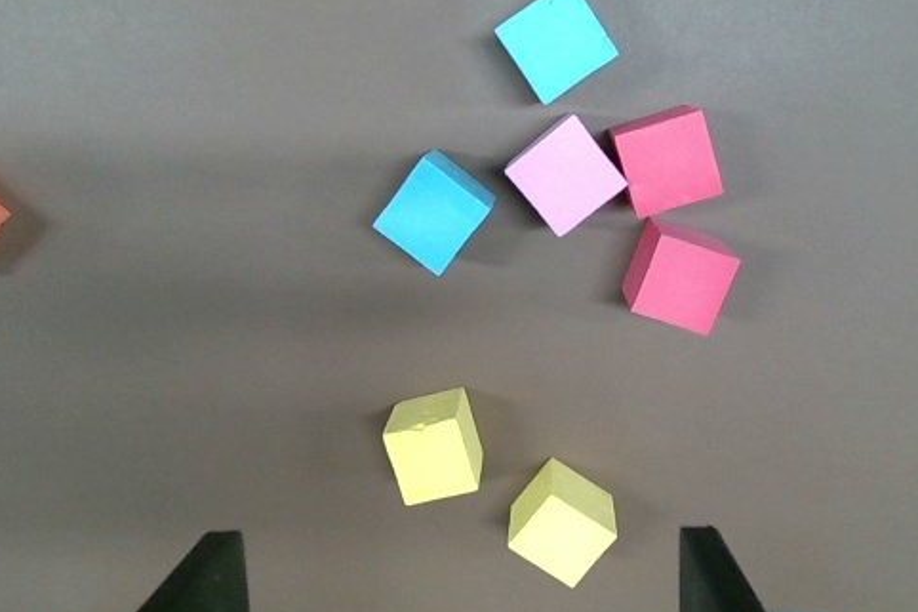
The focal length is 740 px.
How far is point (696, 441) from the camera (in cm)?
60.6
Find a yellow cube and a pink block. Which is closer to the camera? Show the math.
Yellow cube: at (560, 521), depth: about 56.6 cm
Pink block: at (566, 174), depth: about 49.3 cm
Compare the depths: 49.3 < 56.6
Closer to the camera: pink block
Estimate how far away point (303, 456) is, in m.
0.62
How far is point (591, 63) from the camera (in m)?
0.48
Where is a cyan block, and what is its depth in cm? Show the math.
Pixel: (439, 206)
Endpoints: (402, 186), (470, 238)
Apparent span = sqrt((470 - 402)^2 + (238 - 186)^2) = 86 px
Physical span: about 5.8 cm
Depth = focal length * physical span / apparent span = 740 * 5.8 / 86 = 49.9 cm
